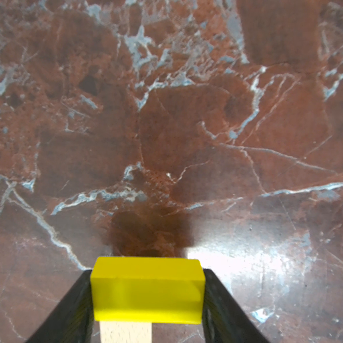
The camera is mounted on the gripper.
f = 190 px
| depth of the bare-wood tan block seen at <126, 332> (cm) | 10.7 |
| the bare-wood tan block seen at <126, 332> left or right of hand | left |
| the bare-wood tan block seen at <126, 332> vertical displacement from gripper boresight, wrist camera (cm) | down: 3.5 |
